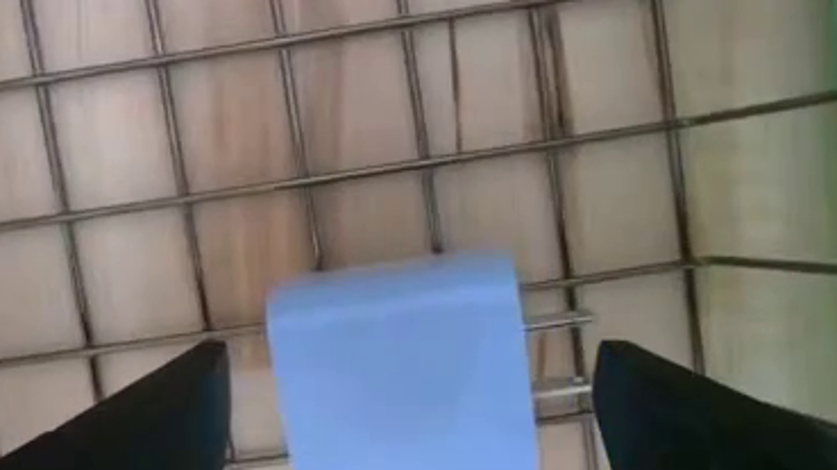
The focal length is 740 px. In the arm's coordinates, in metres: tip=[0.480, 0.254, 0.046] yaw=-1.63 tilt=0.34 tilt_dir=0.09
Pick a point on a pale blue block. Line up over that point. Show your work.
Pale blue block: at (400, 380)
Where the gripper would land: (416, 357)
Error right in the picture ≈ -0.003 m
Error up in the picture ≈ -0.003 m
Picture right, in the arm's axes = (cos(yaw), sin(yaw)) = (cos(-1.63), sin(-1.63)) = (-0.059, -0.998)
Picture up, in the arm's axes = (-sin(yaw), cos(yaw)) = (0.998, -0.059)
Move = error right × picture right + error up × picture up = -0.003 × (-0.059, -0.998) + (-0.003) × (0.998, -0.059) = (-0.003, 0.003) m
Target = tip + move = (0.480, 0.254) + (-0.003, 0.003) = (0.477, 0.257) m
Distance to move = √((-0.003)² + 0.003²) = 0.004 m
Lined up already (within 0.02 m)? 0.004 < 0.02, so yes
